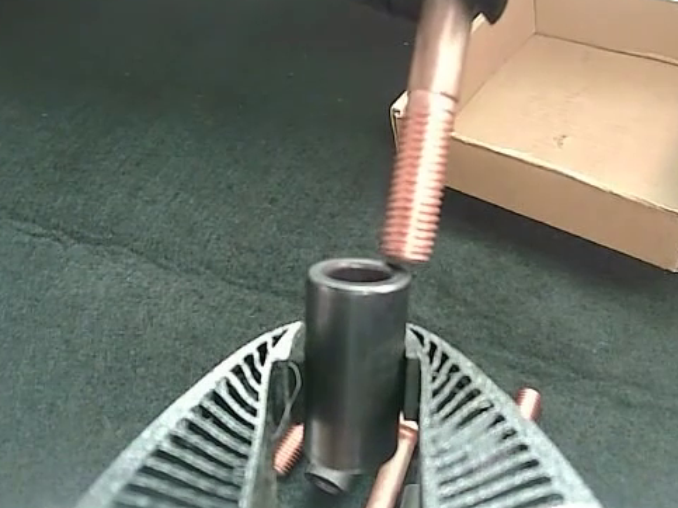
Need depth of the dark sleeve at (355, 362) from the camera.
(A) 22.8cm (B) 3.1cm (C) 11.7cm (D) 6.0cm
(C) 11.7cm
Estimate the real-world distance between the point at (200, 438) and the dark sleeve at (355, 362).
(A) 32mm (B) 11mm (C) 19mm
(A) 32mm
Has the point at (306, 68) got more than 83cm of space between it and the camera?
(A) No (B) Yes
(A) No
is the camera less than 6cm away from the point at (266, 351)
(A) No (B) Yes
(A) No
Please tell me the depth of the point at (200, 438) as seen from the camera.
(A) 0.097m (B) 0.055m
(A) 0.097m
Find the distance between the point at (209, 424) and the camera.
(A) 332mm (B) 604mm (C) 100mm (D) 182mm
(C) 100mm
